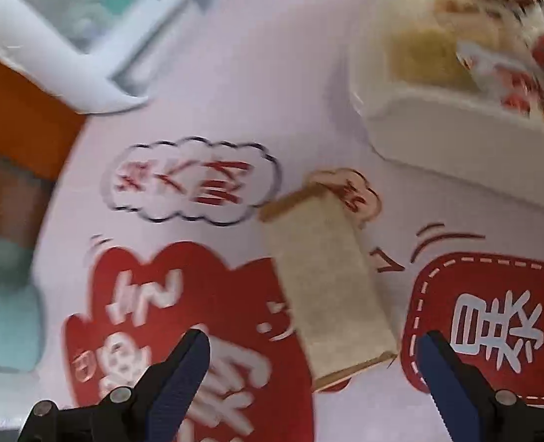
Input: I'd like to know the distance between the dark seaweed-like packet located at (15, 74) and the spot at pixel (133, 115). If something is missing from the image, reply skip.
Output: skip
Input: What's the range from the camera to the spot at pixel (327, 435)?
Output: 16 cm.
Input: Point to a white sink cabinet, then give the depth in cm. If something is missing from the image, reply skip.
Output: skip
